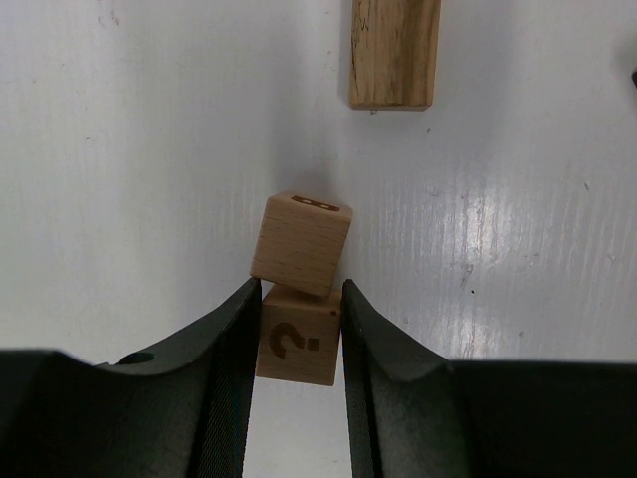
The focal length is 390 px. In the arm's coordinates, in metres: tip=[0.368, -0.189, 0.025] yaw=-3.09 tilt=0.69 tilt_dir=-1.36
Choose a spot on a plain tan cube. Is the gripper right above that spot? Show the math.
Plain tan cube: pixel (304, 229)
Spot straight below the gripper: (301, 287)
Offset right in the image ≈ 0.003 m
Offset up in the image ≈ 0.025 m
Image right, in the arm's axes = (cos(yaw), sin(yaw)) = (cos(-3.09), sin(-3.09)) = (-0.999, -0.052)
Image up, in the arm's axes = (-sin(yaw), cos(yaw)) = (0.052, -0.999)
Move = offset right * image right + offset up * image up = 0.003 * (-0.999, -0.052) + 0.025 * (0.052, -0.999) = (-0.002, -0.025) m
Goal = tip + move = (0.368, -0.189) + (-0.002, -0.025) = (0.366, -0.214) m
Distance to move = sqrt((-0.002)^2 + (-0.025)^2) = 0.025 m
Lined up (within 0.02 m)? 0.025 >= 0.02, so no
